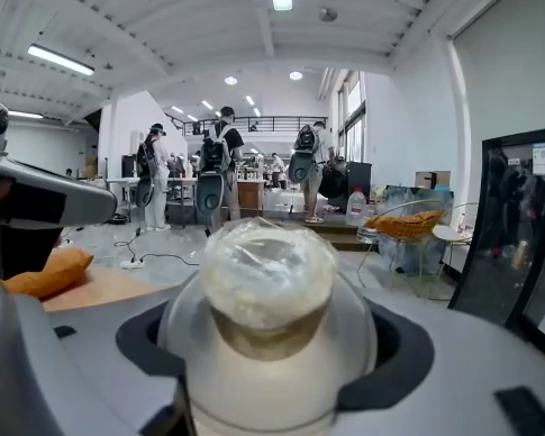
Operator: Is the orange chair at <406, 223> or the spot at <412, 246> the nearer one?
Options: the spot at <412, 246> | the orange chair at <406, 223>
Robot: the orange chair at <406, 223>
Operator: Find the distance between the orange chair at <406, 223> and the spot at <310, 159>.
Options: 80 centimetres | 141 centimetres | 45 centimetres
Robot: 141 centimetres
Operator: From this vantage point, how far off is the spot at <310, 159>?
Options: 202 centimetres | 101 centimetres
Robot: 202 centimetres
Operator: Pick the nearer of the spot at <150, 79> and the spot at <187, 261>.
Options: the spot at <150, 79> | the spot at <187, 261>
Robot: the spot at <187, 261>
